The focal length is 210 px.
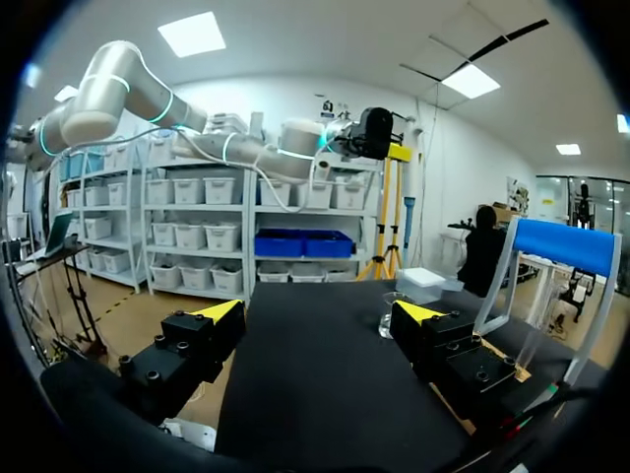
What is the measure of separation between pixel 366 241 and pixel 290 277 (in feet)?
3.15

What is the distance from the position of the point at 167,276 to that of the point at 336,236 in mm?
1788

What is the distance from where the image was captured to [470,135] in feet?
8.21

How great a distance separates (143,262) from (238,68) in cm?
259.4

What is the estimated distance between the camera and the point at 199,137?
47.1 centimetres

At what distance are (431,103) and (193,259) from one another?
3775 millimetres

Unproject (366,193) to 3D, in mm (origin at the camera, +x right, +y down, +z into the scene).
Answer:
(519, -394, 2201)

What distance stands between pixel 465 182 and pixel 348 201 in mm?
2195

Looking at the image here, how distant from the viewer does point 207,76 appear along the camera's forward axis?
1.83m

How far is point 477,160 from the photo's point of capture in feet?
8.46

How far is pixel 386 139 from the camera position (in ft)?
1.24

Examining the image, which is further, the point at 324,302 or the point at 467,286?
the point at 467,286

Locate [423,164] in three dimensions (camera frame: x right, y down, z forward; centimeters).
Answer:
(138.5, -86.9, 240.4)

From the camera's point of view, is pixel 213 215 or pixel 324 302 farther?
pixel 213 215

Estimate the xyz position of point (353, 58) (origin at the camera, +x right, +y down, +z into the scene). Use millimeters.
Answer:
(379, -1860, 1669)

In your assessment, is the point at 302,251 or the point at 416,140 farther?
the point at 302,251

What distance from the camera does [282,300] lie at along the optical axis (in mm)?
524

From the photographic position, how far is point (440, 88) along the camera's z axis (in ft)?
6.15

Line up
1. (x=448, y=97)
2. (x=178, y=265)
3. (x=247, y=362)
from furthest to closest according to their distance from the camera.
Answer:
1. (x=448, y=97)
2. (x=178, y=265)
3. (x=247, y=362)

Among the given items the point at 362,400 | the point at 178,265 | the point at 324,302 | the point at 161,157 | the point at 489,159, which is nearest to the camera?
the point at 362,400

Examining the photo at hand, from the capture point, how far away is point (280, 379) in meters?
0.25

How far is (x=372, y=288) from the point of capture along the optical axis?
62.4 cm

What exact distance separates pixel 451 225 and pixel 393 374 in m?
2.39
